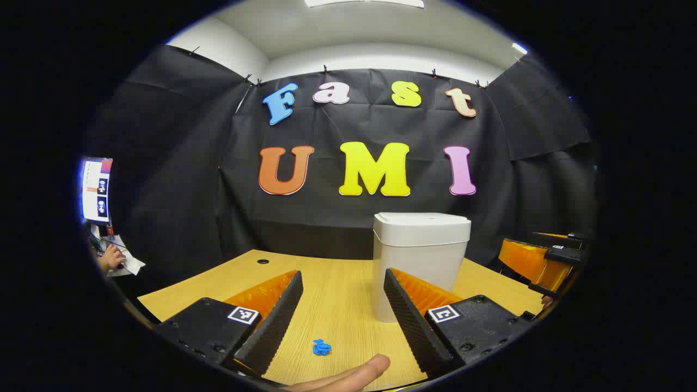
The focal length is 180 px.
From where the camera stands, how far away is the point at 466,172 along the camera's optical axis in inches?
28.98

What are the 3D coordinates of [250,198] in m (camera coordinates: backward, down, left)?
(-0.772, -0.014, 0.476)

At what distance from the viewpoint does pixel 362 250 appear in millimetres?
729

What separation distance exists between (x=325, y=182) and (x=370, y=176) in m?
0.209

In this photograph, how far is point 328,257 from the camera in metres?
0.737

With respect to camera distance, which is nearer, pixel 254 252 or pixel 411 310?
pixel 411 310

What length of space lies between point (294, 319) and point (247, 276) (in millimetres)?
268

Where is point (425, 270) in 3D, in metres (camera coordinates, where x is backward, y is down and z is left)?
(-0.263, 0.141, -0.141)

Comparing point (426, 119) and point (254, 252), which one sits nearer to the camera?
point (254, 252)

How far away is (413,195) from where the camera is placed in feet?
2.538

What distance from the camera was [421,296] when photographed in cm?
9.6

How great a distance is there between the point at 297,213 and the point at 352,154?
402mm

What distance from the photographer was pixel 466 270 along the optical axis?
1.714 feet

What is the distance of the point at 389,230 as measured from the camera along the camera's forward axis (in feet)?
0.905

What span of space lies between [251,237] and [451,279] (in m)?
0.854

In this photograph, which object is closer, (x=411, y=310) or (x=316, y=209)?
(x=411, y=310)

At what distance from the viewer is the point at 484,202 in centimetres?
68.6

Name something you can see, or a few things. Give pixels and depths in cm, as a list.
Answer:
- desk (337,294): 43.5 cm
